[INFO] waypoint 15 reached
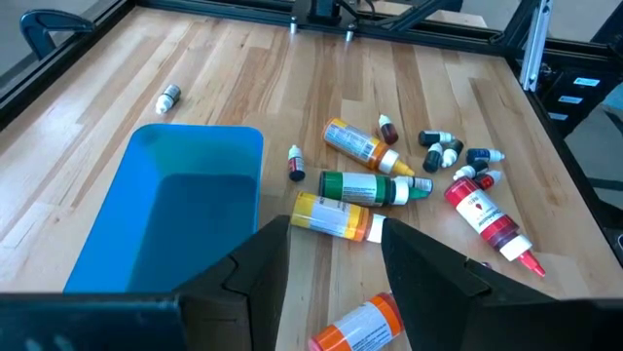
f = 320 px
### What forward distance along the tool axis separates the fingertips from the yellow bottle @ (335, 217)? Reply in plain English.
The approach-axis offset between the TCP and the yellow bottle @ (335, 217) is 180mm.

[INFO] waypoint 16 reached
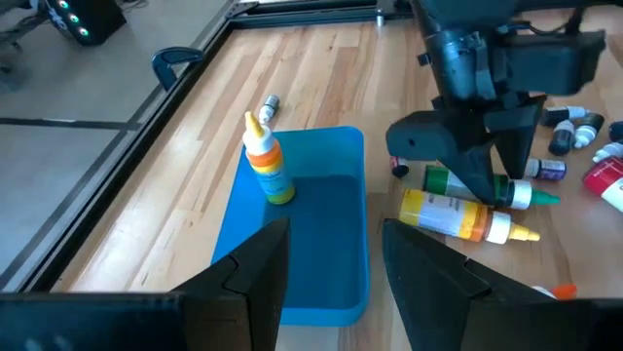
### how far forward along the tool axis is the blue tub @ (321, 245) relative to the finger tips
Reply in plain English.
To be level with the blue tub @ (321, 245), the gripper must still advance 179mm.

